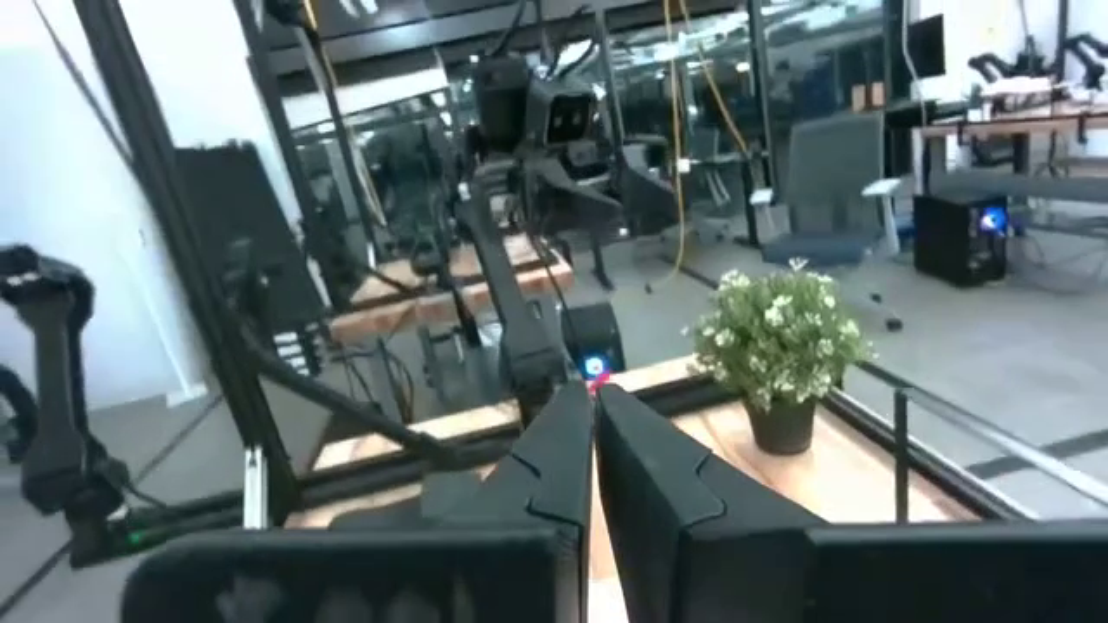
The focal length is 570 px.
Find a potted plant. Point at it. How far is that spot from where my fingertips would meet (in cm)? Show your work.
Where the fingertips would meet: at (606, 405), depth ≈ 10.9 cm
Potted plant: at (779, 340), depth ≈ 59.6 cm
Ahead = object depth - fingertip depth = 59.6 - 10.9 = 48.7 cm
Right of the fingertips ≈ 23.0 cm
Down from the fingertips ≈ 1.4 cm
Distance = sqrt(ahead^2 + right^2 + down^2) = sqrt(48.7^2 + 23.0^2 + 1.4^2) = 53.9 cm
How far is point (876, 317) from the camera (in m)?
3.204
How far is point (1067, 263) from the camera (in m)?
3.367
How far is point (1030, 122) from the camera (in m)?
3.102
